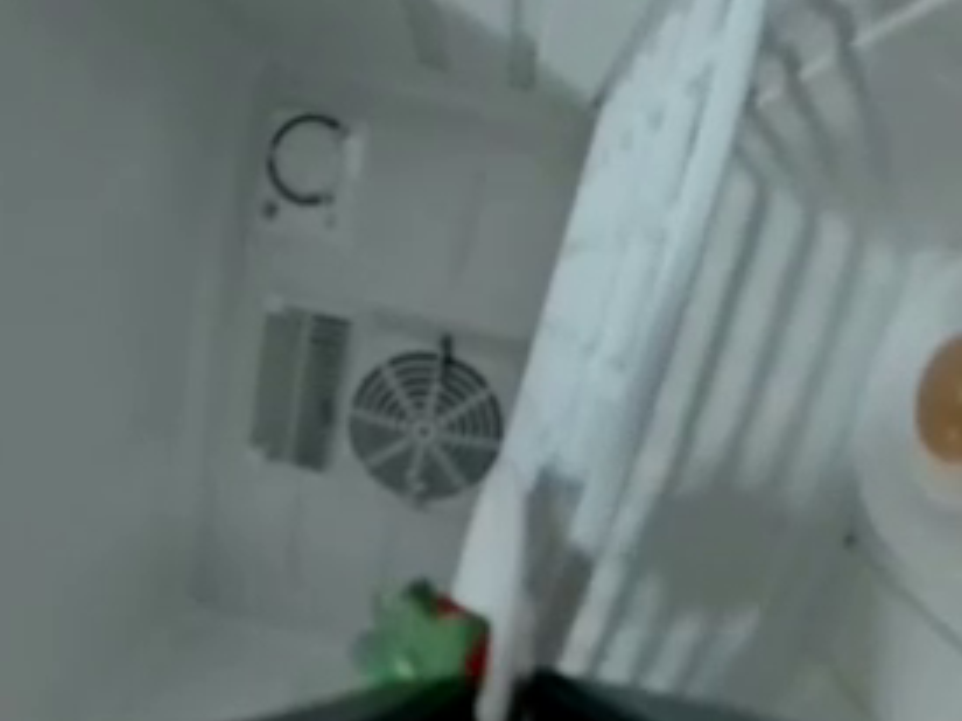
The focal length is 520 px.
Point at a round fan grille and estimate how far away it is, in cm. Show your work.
Position in the image: (428, 414)
Opposite edges: (374, 476), (478, 372)
Size in pixels = √((478 − 374)² + (476 − 372)²) = 147 px
Physical size ≈ 8.0 cm
Distance from the camera = focal length × physical size ÷ size in pixels = 520 × 8.0 ÷ 147 = 28.3 cm
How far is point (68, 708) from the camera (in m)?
0.201
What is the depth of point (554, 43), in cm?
16.7
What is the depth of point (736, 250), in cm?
25.4
